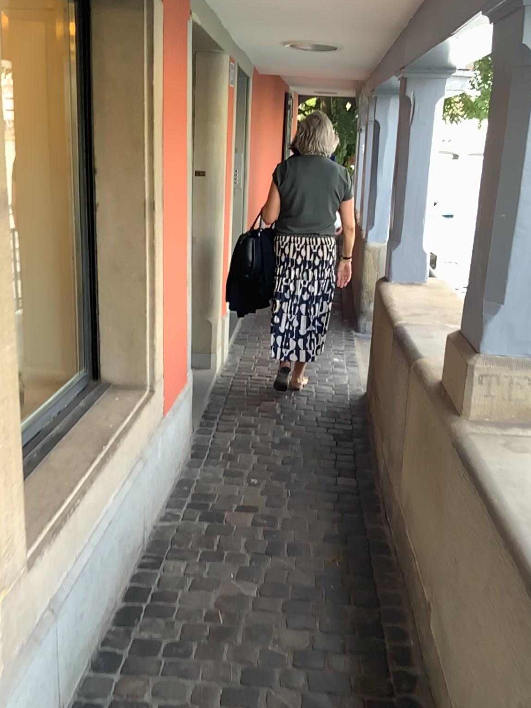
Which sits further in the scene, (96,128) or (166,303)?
(166,303)

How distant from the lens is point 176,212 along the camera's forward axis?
3053 millimetres

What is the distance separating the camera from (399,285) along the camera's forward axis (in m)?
3.88

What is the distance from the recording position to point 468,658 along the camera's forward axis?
5.64ft

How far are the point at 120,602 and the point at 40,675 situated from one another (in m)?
0.66

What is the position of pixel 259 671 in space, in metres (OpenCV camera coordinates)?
(-0.02, 0.90, 2.10)

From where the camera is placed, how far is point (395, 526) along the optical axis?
9.58 feet

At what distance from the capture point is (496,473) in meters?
1.75

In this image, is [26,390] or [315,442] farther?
[315,442]

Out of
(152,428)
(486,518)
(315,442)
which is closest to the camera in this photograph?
(486,518)

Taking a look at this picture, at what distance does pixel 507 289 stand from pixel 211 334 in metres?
2.28

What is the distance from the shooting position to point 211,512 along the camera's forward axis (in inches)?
119

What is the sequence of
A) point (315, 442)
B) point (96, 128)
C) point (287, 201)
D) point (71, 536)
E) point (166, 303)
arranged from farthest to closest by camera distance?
point (287, 201)
point (315, 442)
point (166, 303)
point (96, 128)
point (71, 536)

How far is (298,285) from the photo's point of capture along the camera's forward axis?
14.1ft

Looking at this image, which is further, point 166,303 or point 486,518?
point 166,303

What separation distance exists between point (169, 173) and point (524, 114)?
1482 mm

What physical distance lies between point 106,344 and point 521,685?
6.16 ft

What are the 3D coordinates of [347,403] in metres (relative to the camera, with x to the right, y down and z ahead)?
(0.49, 0.30, 4.41)

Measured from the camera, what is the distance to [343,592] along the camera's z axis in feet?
8.23

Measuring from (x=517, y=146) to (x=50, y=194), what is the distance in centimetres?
159

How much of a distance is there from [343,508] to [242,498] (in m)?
0.43

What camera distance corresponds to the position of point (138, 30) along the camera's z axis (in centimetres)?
248

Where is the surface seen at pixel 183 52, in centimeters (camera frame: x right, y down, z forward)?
(-32, -119, 294)
